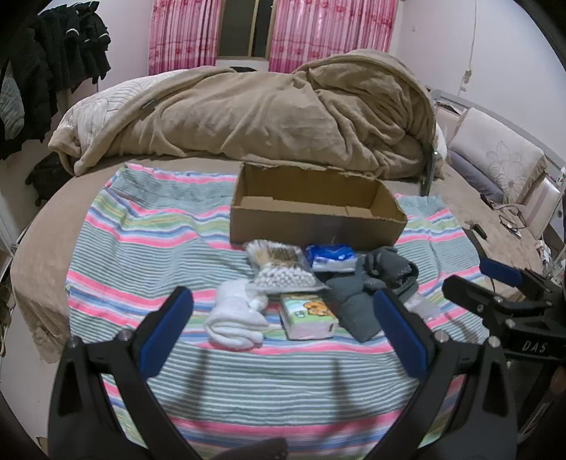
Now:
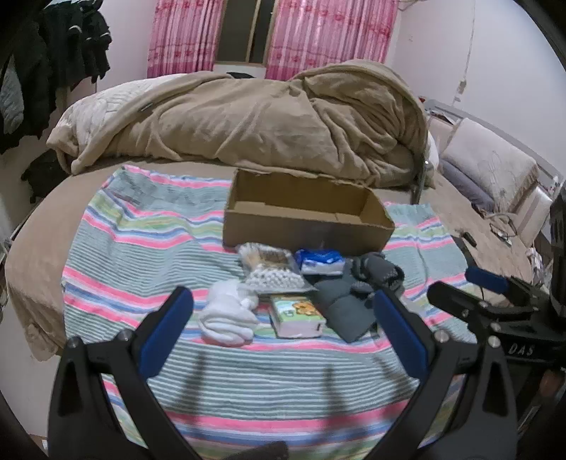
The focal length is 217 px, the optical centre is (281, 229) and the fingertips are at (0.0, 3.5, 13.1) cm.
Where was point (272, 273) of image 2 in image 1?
[282, 272]
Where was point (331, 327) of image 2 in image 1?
[344, 326]
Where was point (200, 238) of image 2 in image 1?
[206, 236]
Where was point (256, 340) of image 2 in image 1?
[266, 343]
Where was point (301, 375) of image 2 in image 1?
[313, 379]
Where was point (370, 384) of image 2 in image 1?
[384, 386]
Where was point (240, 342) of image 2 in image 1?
[250, 346]
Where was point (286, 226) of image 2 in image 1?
[295, 221]
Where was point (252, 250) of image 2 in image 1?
[261, 247]
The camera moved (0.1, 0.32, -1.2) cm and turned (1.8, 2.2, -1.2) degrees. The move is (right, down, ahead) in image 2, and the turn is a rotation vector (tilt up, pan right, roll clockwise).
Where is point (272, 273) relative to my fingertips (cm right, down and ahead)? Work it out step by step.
In image 1: (282, 272)
Lens distortion: small
Without the rotation = (282, 272) rotated by (-1.8, -2.2, 1.2) degrees = (273, 279)
Parallax in y = 279 - 273 = 6 px, too small to triangulate
Estimated depth: about 23.1 cm
Right of the camera = (x - centre x) * depth / focal length = (272 - 281) * 23.1 / 217 = -1.0 cm
Down from the camera = (y - centre y) * depth / focal length = (273 - 229) * 23.1 / 217 = 4.7 cm
Offset = (right, down, depth) - fingertips = (-1.0, 4.7, 23.1) - (0.0, 3.5, 13.1) = (-1.0, 1.2, 10.0) cm
Is that point where the fingertips would close? no
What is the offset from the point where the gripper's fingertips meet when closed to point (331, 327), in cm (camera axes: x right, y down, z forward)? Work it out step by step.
In image 1: (344, 326)
Lens distortion: too large to triangulate
Estimated depth: about 23.1 cm
Right of the camera: about 5.8 cm
Down from the camera: about 11.5 cm
Offset = (right, down, depth) - fingertips = (5.8, 11.5, 23.1) - (0.0, 3.5, 13.1) = (5.8, 8.0, 10.0) cm
Is that point where the fingertips would close? no
